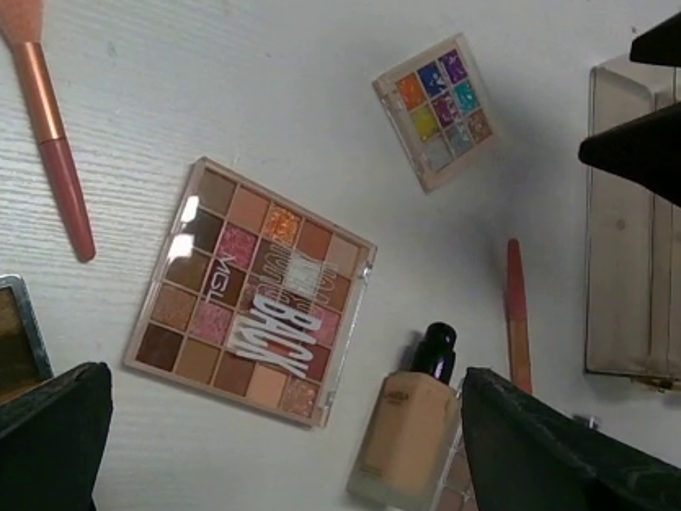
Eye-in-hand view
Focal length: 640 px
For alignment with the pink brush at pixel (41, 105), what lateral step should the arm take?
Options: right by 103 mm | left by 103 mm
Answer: left by 103 mm
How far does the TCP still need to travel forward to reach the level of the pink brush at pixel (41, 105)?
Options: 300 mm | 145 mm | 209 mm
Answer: 145 mm
